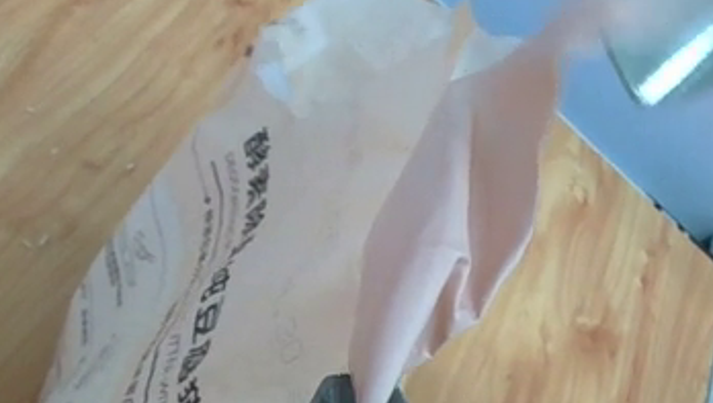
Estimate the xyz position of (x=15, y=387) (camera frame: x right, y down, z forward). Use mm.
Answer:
(-150, 82, 384)

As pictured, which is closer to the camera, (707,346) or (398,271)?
(398,271)

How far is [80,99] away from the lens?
467 mm

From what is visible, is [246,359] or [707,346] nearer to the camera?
[246,359]

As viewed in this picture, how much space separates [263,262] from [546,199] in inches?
19.09

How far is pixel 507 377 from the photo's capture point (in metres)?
0.549

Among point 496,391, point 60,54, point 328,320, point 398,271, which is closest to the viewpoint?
point 398,271

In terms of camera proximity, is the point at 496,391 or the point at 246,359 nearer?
the point at 246,359

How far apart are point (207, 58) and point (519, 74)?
397mm

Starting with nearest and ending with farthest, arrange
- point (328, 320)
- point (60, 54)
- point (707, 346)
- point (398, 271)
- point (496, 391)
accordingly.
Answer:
point (398, 271) → point (328, 320) → point (60, 54) → point (496, 391) → point (707, 346)

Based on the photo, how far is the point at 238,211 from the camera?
0.210 meters

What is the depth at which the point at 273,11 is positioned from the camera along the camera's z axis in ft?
1.882

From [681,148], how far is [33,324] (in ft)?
1.856

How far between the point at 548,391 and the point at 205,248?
40.0 cm

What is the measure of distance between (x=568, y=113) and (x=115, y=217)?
454 mm

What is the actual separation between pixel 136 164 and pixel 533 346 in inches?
10.93

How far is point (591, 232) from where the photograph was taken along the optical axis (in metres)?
0.658

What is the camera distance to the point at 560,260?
0.624 meters

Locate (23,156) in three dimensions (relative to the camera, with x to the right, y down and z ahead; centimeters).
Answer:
(-16.1, -2.1, 43.5)

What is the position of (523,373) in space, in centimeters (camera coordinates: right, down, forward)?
(10.7, 11.0, 55.8)

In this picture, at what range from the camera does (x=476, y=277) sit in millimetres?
136

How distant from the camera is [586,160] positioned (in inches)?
27.38

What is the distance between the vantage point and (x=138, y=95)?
19.20 inches
